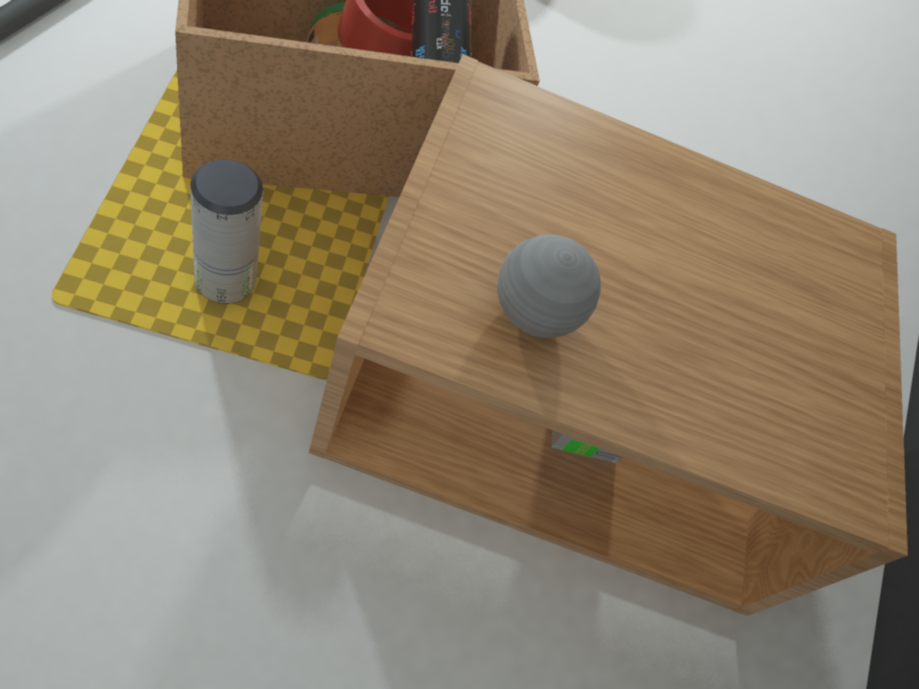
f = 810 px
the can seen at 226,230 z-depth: 618 millimeters
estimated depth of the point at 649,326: 573 millimeters
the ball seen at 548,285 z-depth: 492 millimeters
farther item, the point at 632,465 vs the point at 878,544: the point at 632,465
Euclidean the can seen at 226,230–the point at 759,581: 514 millimeters
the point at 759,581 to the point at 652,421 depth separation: 135 millimeters
